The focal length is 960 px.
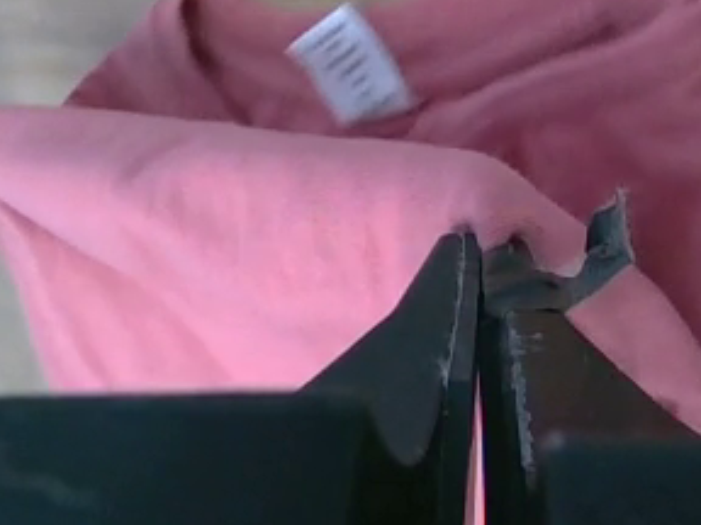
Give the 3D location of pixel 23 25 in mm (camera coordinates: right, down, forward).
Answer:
(-137, -101, 417)

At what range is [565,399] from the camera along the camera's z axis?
85mm

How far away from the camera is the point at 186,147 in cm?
24.1

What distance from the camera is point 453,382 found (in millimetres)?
90

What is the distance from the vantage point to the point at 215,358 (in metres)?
0.28

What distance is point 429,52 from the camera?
0.828 ft

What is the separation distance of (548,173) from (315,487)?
0.671ft

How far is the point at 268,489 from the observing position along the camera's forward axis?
3.4 cm

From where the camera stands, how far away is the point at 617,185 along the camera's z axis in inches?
8.64

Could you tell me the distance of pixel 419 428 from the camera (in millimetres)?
78

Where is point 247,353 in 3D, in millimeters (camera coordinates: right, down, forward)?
(-26, 23, 261)

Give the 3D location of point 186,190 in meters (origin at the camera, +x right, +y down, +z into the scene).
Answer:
(-0.038, -0.018, 0.235)

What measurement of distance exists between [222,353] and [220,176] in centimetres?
6.2

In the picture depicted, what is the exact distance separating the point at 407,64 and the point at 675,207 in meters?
0.09

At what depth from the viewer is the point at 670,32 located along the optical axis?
0.19 m

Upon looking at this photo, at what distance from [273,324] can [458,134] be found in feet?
0.21
